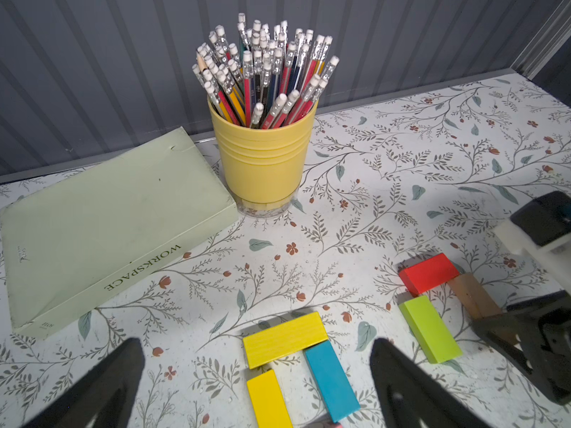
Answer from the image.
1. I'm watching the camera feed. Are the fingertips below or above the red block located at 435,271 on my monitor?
In the picture, the fingertips are below the red block located at 435,271.
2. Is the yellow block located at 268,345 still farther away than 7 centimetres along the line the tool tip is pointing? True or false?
True.
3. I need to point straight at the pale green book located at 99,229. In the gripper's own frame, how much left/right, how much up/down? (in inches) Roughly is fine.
In the gripper frame, pointing the fingers straight at the pale green book located at 99,229 calls for a shift of 8 inches left and 3 inches down.
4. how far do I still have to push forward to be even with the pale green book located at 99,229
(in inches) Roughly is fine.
Along the tool axis, the pale green book located at 99,229 sits beyond the tool tip by 8 inches.
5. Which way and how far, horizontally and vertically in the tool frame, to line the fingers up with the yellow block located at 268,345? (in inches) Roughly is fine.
To center the yellow block located at 268,345 on the tool axis, the gripper moves 1 inch right and 6 inches down.
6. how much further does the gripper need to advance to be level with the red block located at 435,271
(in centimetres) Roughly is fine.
The axial distance from the jaws to the red block located at 435,271 is 17 centimetres.
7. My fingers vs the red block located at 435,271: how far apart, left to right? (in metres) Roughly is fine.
The side offset from the fingertips to the red block located at 435,271 works out to 0.22 metres right.
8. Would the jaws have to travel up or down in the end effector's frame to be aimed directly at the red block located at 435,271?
For pointing at the red block located at 435,271, the required vertical shift in the gripper's frame is down.
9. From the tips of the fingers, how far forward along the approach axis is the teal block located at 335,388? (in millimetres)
The gripper's remaining advance to be level with the teal block located at 335,388 is 75 millimetres.
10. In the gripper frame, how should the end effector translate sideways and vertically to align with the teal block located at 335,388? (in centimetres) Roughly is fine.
In the gripper frame, pointing the fingers straight at the teal block located at 335,388 calls for a shift of 8 centimetres right and 16 centimetres down.
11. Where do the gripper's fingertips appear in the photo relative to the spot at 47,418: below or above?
The gripper's fingertips appear above the spot at 47,418 in the photo.
